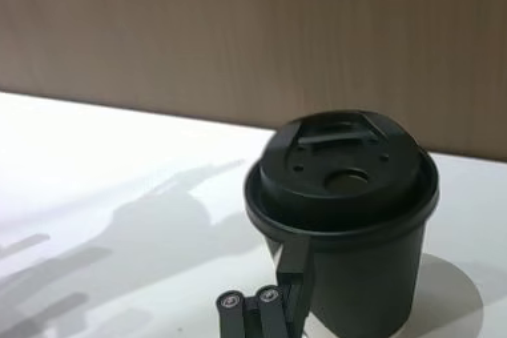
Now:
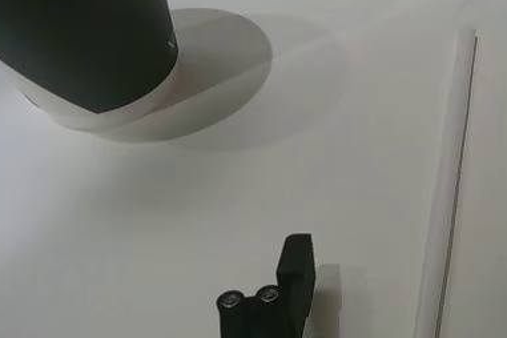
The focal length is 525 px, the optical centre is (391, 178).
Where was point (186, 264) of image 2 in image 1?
out of view
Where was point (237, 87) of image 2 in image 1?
[457, 331]
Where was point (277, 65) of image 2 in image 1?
[488, 314]
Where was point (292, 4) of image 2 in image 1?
[491, 255]
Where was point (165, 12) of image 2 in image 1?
[416, 271]
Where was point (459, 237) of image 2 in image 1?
out of view
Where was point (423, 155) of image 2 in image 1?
out of view
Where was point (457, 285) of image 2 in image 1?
out of view
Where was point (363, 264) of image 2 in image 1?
out of view
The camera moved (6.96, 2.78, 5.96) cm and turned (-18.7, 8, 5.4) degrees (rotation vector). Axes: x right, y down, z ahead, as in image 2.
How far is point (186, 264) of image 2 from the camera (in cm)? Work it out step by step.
Match in image 1: out of view, so can't triangulate
Depth ≈ 18.5 cm
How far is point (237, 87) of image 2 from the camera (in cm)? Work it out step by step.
Match in image 1: (457, 331)
Lens distortion: small
With the camera's turn undone = (457, 331) rotated by (18.7, -8, -5.4) degrees = (387, 152)
Shift in x = 387 - 237 = 150 px
Pixels from centre = 387 - 391 = -4 px
Depth = (focal length * move right - pixels from centre * move ahead) / shift = (525 * 6.96 - (-4) * 5.96) / 150 = (3654 - (-23.84)) / 150 = 3677.84 / 150 = 24.5 cm
